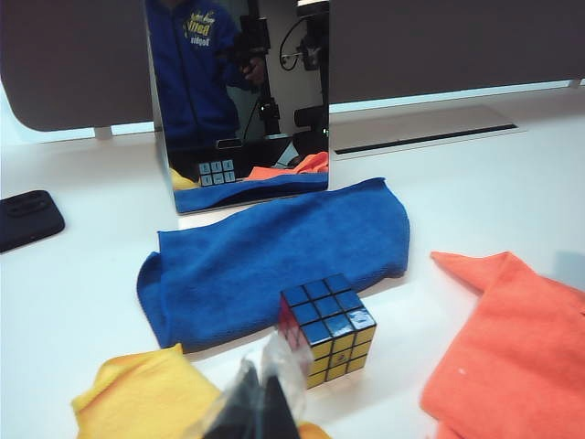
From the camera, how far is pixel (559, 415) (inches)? 12.6 in.
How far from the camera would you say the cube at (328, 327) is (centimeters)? 30.7 cm.
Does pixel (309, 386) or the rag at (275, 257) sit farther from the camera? The rag at (275, 257).
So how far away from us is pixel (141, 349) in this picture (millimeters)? 347 mm.
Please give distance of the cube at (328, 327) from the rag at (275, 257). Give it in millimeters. 140 mm.
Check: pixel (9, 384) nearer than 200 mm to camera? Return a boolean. False
